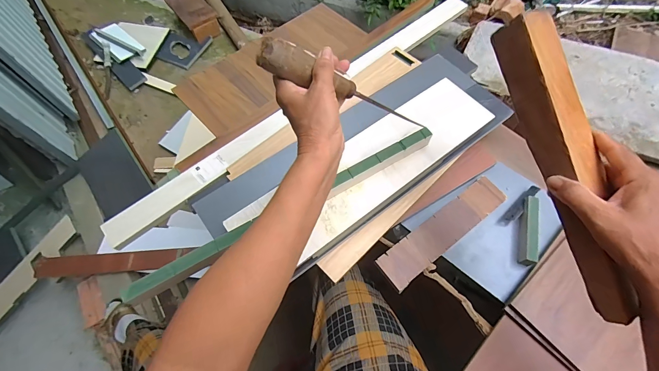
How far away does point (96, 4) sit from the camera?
5.047 ft

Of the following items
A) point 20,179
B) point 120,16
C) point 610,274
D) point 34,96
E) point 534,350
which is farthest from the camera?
point 120,16

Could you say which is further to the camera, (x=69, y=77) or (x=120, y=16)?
(x=120, y=16)

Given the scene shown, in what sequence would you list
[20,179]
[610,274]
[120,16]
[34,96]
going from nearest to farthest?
[610,274], [34,96], [20,179], [120,16]

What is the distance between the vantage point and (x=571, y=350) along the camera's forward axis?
436 millimetres

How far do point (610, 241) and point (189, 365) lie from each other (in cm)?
36.5

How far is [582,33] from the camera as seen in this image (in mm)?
1474

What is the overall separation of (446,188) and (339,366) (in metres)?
0.340

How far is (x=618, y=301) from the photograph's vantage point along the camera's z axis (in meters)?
0.294

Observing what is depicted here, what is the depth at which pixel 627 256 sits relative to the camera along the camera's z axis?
0.269 meters

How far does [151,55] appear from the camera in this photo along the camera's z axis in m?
1.386

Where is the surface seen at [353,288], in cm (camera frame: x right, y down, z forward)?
(4.2, 17.7, 53.7)

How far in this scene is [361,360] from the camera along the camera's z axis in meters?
0.457

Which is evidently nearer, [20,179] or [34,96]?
[34,96]

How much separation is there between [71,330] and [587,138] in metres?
1.520

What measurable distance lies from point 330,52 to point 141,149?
3.802 ft

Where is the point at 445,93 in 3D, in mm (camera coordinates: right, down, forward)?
(211, -168, 568)

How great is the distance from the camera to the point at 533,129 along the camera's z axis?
1.054 feet

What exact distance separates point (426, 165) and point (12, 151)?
1.419 metres

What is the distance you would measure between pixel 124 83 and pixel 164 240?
30.17 inches

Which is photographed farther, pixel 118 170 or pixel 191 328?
pixel 118 170

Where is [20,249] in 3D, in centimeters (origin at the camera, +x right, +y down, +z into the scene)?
(-108.8, 22.7, 109.8)

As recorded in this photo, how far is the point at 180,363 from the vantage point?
9.13 inches
